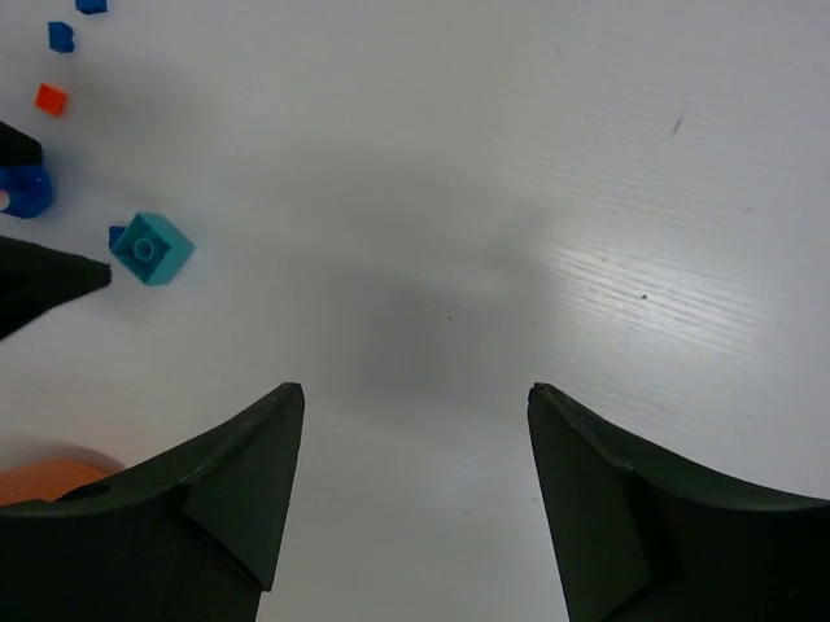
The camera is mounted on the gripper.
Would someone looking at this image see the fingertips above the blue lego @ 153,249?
No.

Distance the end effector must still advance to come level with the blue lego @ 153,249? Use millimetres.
That'd be 148 millimetres.

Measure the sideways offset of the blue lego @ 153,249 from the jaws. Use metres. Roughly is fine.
0.16 metres to the left, roughly.

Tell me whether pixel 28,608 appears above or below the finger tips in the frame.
Pixel 28,608 appears below the finger tips in the frame.

